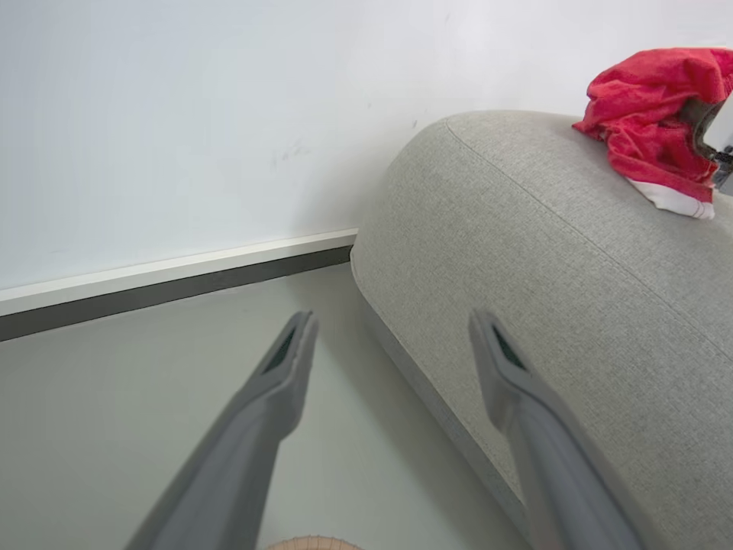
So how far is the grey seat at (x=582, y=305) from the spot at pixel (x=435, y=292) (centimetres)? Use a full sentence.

The distance from the grey seat at (x=582, y=305) to the spot at pixel (x=435, y=292) is 13.9 centimetres.

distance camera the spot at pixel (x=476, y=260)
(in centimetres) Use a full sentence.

From the lens, the spot at pixel (x=476, y=260) is about 33.5 centimetres away.

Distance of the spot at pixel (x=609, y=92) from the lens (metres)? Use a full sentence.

From the lens, the spot at pixel (x=609, y=92) is about 0.328 metres away.

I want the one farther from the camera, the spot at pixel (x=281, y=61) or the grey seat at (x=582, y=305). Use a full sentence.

Between the spot at pixel (x=281, y=61) and the grey seat at (x=582, y=305), the object deeper in the scene is the spot at pixel (x=281, y=61).

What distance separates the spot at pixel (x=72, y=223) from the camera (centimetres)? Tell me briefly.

The depth of the spot at pixel (x=72, y=223) is 39.2 centimetres.

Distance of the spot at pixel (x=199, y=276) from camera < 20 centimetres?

no

